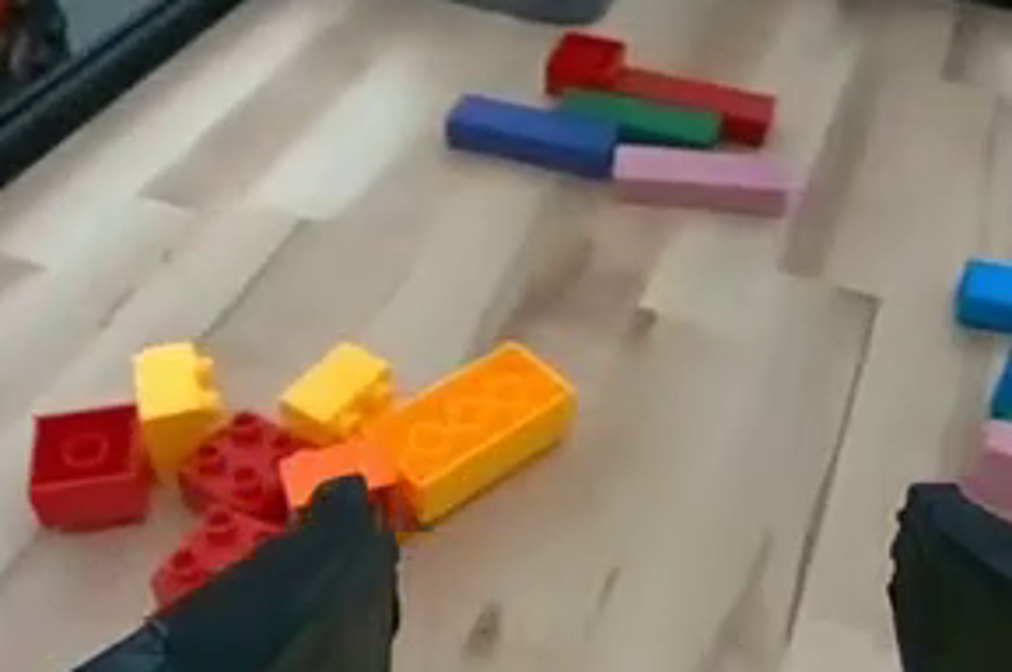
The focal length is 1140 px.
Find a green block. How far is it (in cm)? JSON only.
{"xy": [670, 127], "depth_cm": 50.8}
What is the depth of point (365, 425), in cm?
35.9
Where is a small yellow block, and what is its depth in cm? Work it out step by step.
Position in the image: (330, 404)
Edge pixels: (295, 431), (381, 360)
Size in pixels = √((381 − 295)² + (431 − 360)²) = 112 px
Real size ≈ 3.6 cm
Depth = focal length × real size / size in pixels = 1140 × 3.6 / 112 = 36.6 cm
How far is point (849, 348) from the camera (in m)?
0.427
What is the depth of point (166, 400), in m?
0.353
